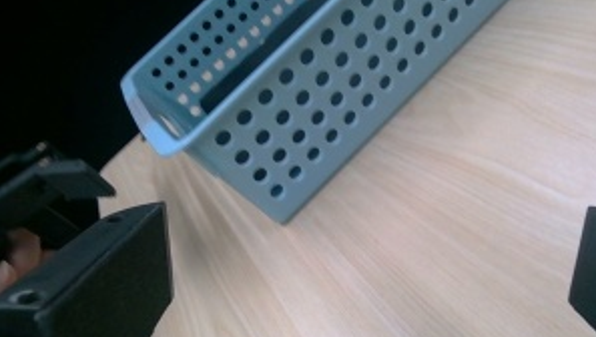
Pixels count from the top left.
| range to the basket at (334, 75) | 24.0 cm |
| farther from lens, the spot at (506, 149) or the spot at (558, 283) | the spot at (506, 149) |
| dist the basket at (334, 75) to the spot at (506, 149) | 9.7 cm |
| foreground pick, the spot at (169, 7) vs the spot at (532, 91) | the spot at (532, 91) |
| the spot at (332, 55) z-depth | 23.5 cm |
